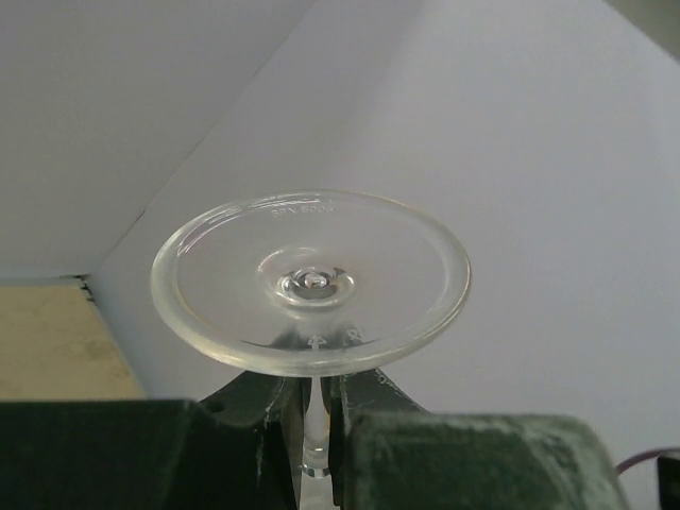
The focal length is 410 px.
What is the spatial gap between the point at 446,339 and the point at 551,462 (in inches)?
22.77

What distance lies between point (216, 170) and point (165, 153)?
0.299 feet

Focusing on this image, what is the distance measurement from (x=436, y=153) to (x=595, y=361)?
0.350 m

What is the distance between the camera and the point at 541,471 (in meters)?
0.030

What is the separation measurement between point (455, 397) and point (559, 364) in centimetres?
14.4

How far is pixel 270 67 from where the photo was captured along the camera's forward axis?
0.706 meters

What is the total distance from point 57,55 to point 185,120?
21.6 cm

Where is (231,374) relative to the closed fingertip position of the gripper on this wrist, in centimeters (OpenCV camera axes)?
(-18.8, 17.4, 56.0)

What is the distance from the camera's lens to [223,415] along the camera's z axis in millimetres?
67

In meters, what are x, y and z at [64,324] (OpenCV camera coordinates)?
(-0.477, 0.112, 0.693)

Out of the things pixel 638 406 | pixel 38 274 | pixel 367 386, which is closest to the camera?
pixel 367 386

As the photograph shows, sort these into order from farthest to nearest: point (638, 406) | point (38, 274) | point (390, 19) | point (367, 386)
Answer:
1. point (38, 274)
2. point (390, 19)
3. point (638, 406)
4. point (367, 386)

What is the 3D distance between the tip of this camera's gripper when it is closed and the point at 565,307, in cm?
49.1

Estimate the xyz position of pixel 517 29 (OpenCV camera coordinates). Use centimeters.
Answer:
(23.9, -31.8, 56.7)

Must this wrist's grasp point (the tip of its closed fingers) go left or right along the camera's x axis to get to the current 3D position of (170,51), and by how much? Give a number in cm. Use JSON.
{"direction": "left", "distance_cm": 24.1}

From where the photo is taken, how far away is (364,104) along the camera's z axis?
2.107 ft

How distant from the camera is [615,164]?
1.724 feet

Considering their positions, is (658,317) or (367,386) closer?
(367,386)

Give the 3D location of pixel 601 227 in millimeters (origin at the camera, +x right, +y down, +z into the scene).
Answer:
(331, -40, 529)

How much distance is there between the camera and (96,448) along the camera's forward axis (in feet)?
0.101

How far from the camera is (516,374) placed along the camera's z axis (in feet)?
1.811

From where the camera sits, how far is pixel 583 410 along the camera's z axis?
0.523m

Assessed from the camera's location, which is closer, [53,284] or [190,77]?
[190,77]

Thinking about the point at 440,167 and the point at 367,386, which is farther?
the point at 440,167

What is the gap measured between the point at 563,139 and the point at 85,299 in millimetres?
842

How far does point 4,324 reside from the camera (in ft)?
2.023

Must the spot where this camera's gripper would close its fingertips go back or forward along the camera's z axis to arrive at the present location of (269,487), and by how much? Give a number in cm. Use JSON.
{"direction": "back", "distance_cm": 9.2}
